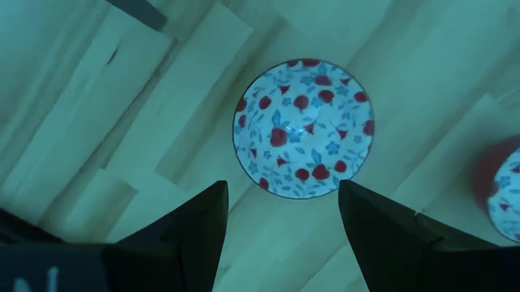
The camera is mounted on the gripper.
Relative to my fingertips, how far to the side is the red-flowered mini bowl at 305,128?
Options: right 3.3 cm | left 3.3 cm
right 3.3 cm
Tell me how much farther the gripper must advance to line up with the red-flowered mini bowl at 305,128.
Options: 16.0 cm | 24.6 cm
16.0 cm
